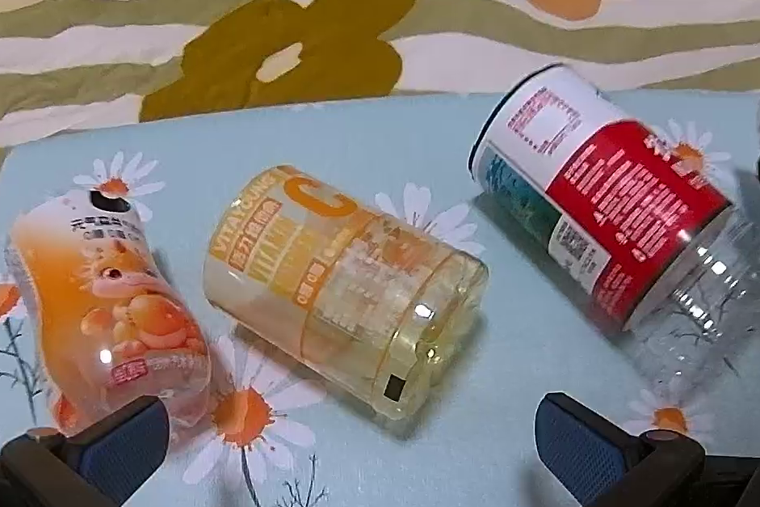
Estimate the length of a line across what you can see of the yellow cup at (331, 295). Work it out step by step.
Actual size ≈ 5.4 cm
Opposite edges: (292, 357), (385, 213)
Apparent size = sqrt((385 - 292)^2 + (357 - 213)^2) = 171 px
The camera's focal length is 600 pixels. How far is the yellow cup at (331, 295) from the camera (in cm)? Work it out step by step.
Depth = focal length * actual size / apparent size = 600 * 5.4 / 171 = 18.9 cm
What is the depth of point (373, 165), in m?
0.269
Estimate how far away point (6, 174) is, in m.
0.283
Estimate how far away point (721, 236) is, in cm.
17.6
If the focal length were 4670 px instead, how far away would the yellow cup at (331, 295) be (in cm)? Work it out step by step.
Depth = focal length * actual size / apparent size = 4670 * 5.4 / 171 = 147.5 cm
